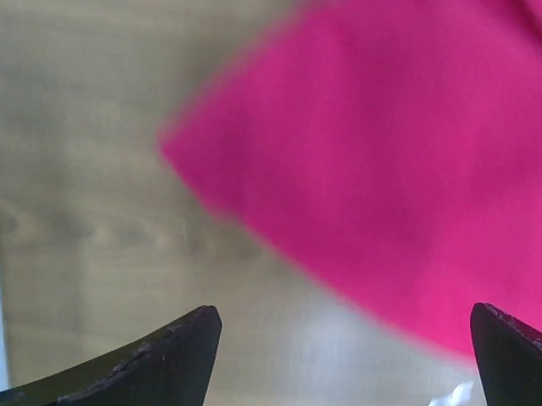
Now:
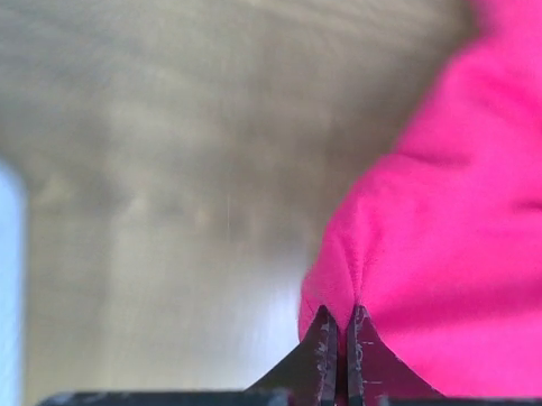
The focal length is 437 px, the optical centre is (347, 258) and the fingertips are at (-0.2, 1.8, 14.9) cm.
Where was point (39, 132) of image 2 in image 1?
[5, 178]
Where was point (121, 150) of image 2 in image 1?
[79, 185]
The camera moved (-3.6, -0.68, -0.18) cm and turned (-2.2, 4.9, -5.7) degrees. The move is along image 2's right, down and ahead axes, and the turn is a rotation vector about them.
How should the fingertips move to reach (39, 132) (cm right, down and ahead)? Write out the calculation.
Same point in image 1: (5, 178)
Lens distortion: small
Corrected for the turn = (5, 178) rotated by (2.2, -4.9, 5.7) degrees = (-52, 115)
Shift in x = -52 − 39 = -91 px
Pixels from centre = -52 − 347 = -399 px
Depth = (focal length × move right − pixels from centre × move ahead) / shift = (437 × (-3.6) − (-399) × (-0.18)) / (-91) = (-1573.2 − 71.82) / (-91) = -1645.02 / (-91) = 18.1 cm
Right of the camera = (x − centre x) × depth / focal length = (39 − 347) × 18.1 / 437 = -12.8 cm
Down from the camera = (y − centre y) × depth / focal length = (132 − 258) × 18.1 / 437 = -5.2 cm
From the fingertips = (right, down, depth) − fingertips = (-12.8, -5.2, 18.1) − (-0.2, 1.8, 14.9) = (-12.6, -7.0, 3.2) cm
Between the fingers? no
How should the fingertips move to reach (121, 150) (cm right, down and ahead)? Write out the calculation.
Same point in image 1: (79, 185)
Lens distortion: small
Corrected for the turn = (79, 185) rotated by (2.2, -4.9, 5.7) degrees = (32, 133)
Shift in x = 32 − 121 = -89 px
Pixels from centre = 32 − 347 = -315 px
Depth = (focal length × move right − pixels from centre × move ahead) / shift = (437 × (-3.6) − (-315) × (-0.18)) / (-89) = (-1573.2 − 56.7) / (-89) = -1629.9 / (-89) = 18.3 cm
Right of the camera = (x − centre x) × depth / focal length = (121 − 347) × 18.3 / 437 = -9.5 cm
Down from the camera = (y − centre y) × depth / focal length = (150 − 258) × 18.3 / 437 = -4.5 cm
From the fingertips = (right, down, depth) − fingertips = (-9.5, -4.5, 18.3) − (-0.2, 1.8, 14.9) = (-9.3, -6.3, 3.4) cm
Between the fingers? no
